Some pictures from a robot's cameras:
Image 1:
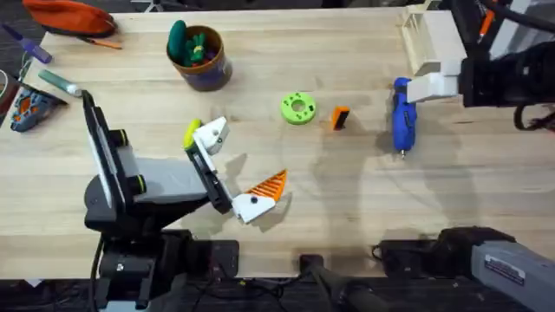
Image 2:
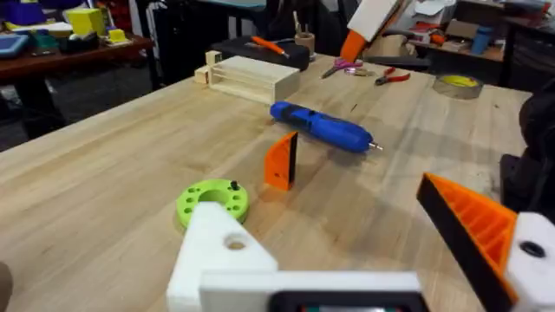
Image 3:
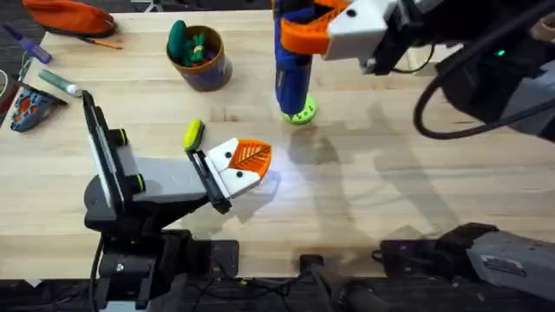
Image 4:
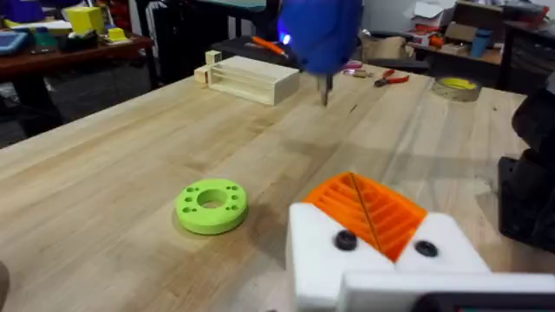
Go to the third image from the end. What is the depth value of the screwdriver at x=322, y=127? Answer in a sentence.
The depth is 535 millimetres.

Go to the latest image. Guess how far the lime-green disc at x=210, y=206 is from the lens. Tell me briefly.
About 407 millimetres from the camera.

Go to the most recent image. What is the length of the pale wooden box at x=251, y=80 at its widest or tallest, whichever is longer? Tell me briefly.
About 213 millimetres.

